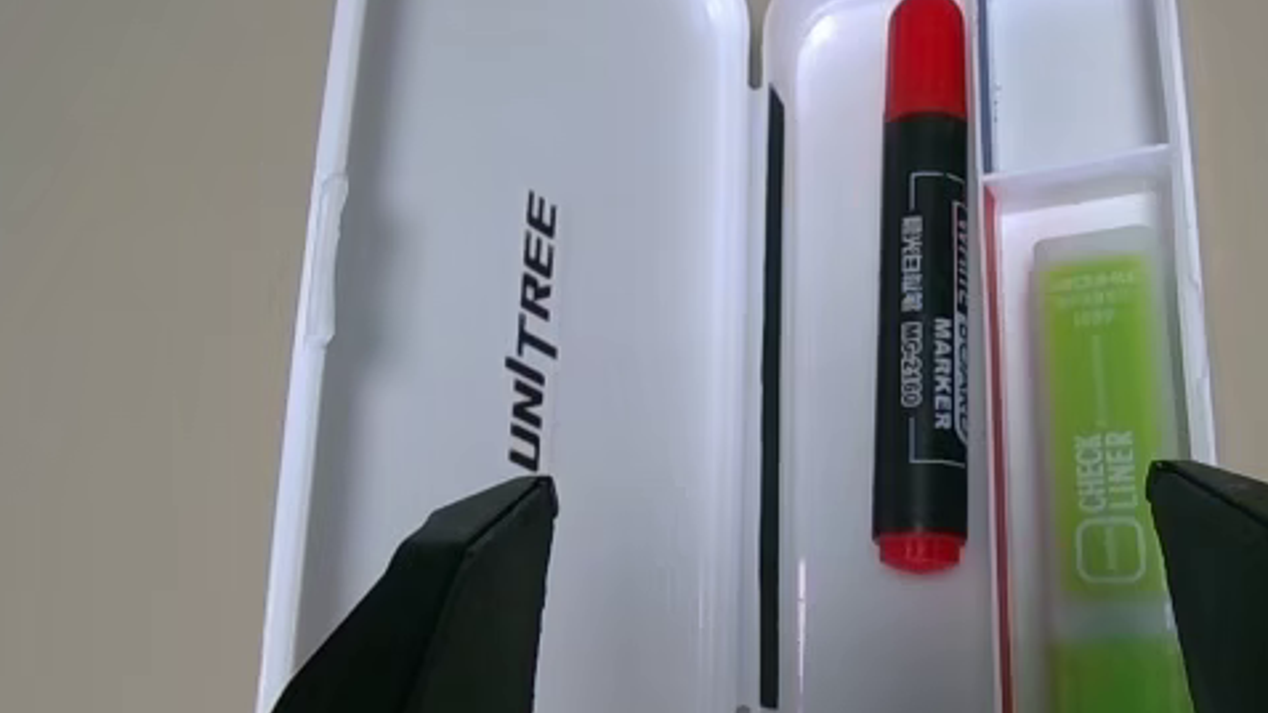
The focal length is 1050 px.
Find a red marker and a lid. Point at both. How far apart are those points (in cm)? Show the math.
Red marker: at (923, 182), depth ≈ 21.3 cm
Lid: at (527, 301), depth ≈ 19.5 cm
Difference across the image ≈ 8.1 cm
Depth difference = 21.3 - 19.5 = 1.8 cm
Distance = √(difference across the image² + depth difference²) = √(8.1² + 1.8²) = 8.3 cm
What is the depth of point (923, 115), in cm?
21.7
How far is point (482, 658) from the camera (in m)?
0.098
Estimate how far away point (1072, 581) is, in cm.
18.8
